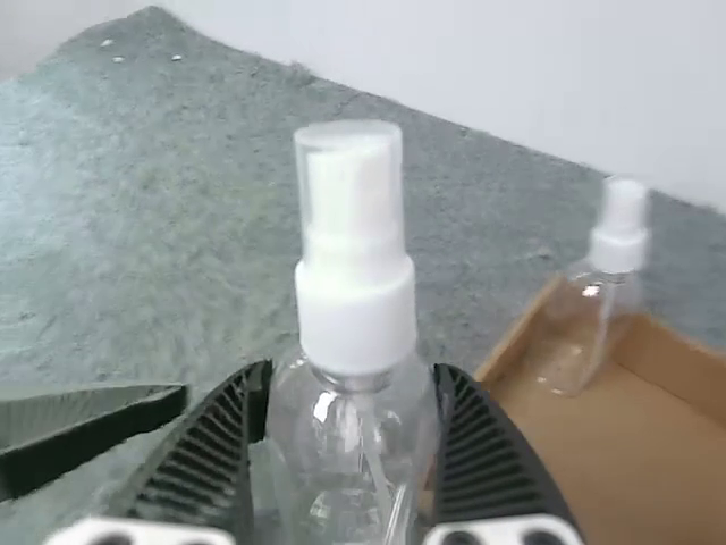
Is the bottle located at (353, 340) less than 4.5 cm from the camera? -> Nope
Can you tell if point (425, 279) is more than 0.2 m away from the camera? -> Yep
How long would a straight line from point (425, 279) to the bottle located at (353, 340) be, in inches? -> That's roughly 13.1 in.
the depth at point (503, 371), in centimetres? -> I'd estimate 35.7 cm.
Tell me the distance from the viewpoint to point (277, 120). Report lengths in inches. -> Depth: 22.1 in.
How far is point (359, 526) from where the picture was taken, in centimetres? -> That's 11.7 cm.
